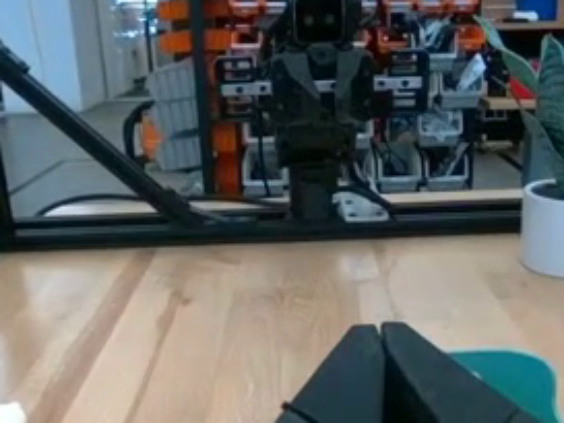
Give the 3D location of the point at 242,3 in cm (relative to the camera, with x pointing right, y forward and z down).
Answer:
(-13.4, 237.8, -73.1)

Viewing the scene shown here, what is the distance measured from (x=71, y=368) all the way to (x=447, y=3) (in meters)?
1.985

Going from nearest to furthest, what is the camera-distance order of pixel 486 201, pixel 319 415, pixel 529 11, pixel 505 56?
pixel 319 415
pixel 505 56
pixel 486 201
pixel 529 11

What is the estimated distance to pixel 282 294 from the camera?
24.02 inches

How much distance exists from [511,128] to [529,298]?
3117 mm

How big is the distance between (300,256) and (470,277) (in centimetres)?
17.7

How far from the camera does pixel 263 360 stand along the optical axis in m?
0.498

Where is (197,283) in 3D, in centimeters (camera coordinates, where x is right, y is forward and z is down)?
(-8.1, 64.8, 7.0)

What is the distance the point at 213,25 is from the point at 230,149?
476 mm

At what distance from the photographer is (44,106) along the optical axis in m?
0.718

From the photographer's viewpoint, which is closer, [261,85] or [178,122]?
[261,85]

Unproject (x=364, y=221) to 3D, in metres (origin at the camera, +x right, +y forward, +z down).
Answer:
(0.094, 0.749, 0.012)

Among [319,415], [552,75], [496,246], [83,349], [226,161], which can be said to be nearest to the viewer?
[319,415]

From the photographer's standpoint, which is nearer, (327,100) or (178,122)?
(327,100)

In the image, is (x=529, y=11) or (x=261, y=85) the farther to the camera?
(x=529, y=11)

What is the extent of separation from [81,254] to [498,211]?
1.554ft

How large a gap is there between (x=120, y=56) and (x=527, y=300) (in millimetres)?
4865

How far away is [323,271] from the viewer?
0.660m

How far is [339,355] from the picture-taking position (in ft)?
0.292

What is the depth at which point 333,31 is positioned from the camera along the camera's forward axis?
585 mm

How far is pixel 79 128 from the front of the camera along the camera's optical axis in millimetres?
725

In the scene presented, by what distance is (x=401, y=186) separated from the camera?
232.4 centimetres

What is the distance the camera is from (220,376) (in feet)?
1.570
